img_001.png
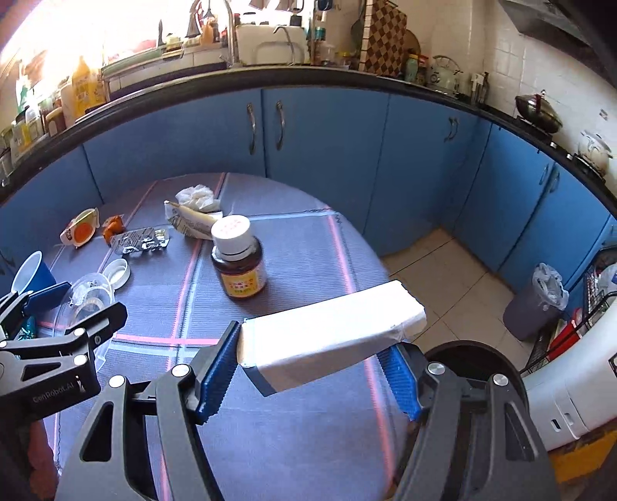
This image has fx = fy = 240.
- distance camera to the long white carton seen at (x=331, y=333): 9 cm.
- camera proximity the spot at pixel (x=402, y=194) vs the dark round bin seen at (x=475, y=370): The dark round bin seen at (x=475, y=370).
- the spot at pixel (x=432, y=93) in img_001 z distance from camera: 57 cm.
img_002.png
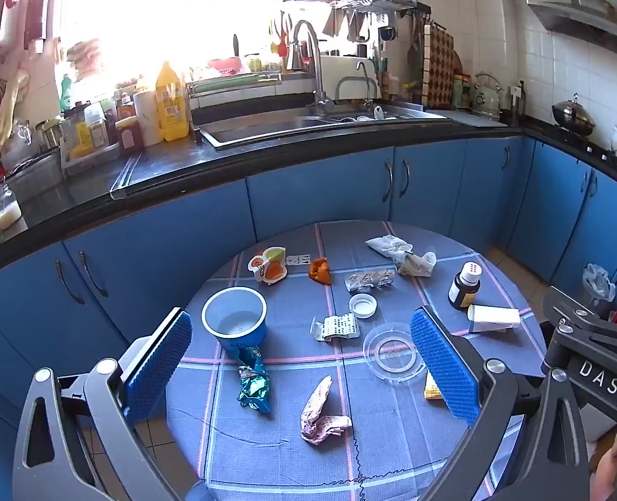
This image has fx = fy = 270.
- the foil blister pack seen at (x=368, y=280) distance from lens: 40 cm.
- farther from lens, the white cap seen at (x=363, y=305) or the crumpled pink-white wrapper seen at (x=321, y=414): The white cap.
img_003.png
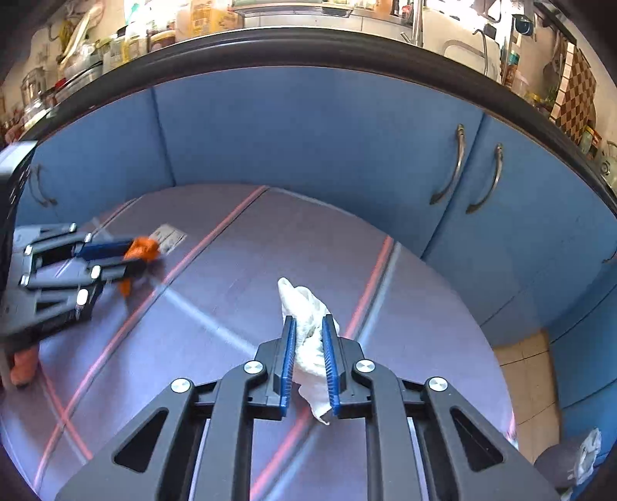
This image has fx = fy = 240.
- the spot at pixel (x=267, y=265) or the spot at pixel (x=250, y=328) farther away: The spot at pixel (x=267, y=265).
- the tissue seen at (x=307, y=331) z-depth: 12 cm.
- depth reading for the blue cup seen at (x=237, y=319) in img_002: 38 cm.
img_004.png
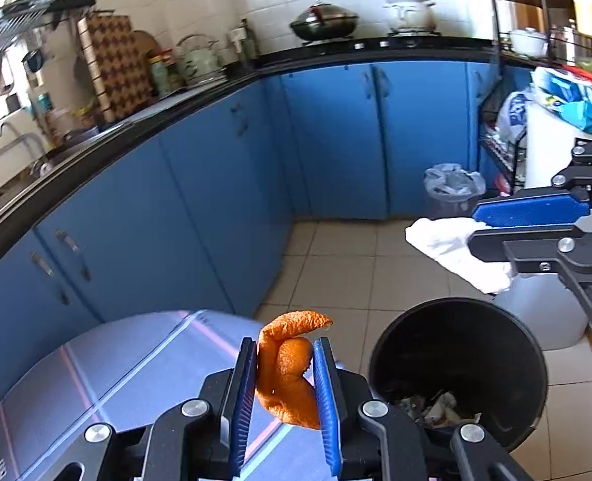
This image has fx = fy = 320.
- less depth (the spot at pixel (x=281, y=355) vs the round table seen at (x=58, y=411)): The spot at pixel (x=281, y=355).
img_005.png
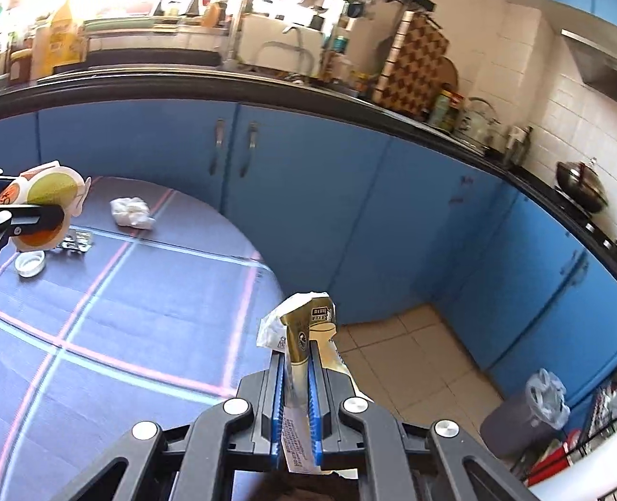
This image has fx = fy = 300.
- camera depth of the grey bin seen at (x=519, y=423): 69 cm.
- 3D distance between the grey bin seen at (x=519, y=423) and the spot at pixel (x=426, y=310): 76 cm.
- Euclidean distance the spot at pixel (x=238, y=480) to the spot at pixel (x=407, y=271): 100 cm.
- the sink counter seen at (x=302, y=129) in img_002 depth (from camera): 54 cm.
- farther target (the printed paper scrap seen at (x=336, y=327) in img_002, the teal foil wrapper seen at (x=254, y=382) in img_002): The printed paper scrap.
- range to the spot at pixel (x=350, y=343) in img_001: 9 cm.
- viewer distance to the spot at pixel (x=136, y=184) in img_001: 36 cm.
